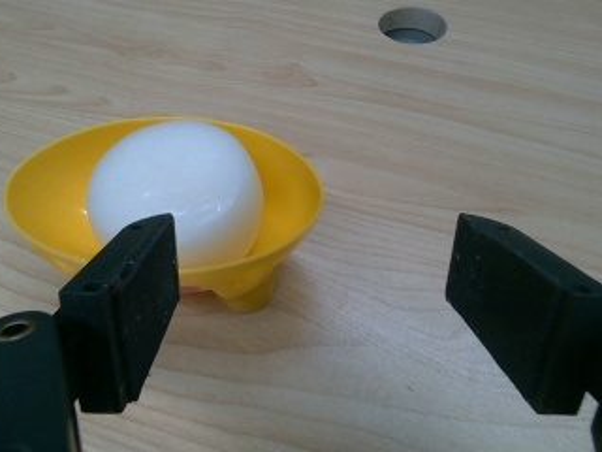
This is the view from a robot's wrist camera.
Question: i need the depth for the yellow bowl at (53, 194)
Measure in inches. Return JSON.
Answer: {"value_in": 6.7}

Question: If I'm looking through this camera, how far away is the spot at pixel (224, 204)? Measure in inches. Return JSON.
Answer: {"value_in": 5.7}

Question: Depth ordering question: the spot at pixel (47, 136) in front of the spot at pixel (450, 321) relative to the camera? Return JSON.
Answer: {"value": false}

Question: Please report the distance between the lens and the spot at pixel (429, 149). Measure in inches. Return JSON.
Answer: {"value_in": 9.4}

